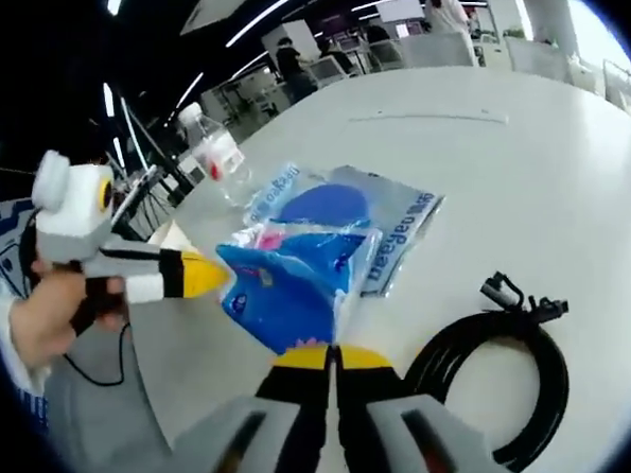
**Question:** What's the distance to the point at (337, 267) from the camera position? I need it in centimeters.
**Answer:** ~14.0 cm

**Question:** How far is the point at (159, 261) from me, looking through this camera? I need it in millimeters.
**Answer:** ~148 mm

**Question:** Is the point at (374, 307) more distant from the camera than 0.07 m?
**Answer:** Yep

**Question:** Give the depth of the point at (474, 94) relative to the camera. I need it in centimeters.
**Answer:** ~30.1 cm

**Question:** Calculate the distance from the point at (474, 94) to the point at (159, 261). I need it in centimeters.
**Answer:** ~57.1 cm

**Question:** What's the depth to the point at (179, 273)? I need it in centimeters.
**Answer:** ~14.8 cm

